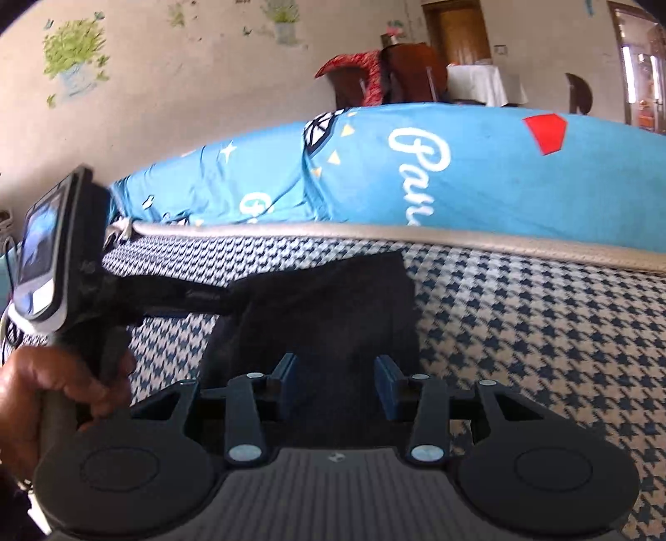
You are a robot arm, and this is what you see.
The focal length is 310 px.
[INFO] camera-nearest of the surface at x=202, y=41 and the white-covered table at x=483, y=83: the surface at x=202, y=41
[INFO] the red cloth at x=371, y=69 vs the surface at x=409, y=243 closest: the surface at x=409, y=243
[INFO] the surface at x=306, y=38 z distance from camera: 1.476 metres
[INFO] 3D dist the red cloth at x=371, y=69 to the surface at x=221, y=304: 1.528 metres
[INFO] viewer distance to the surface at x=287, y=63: 1.466 metres
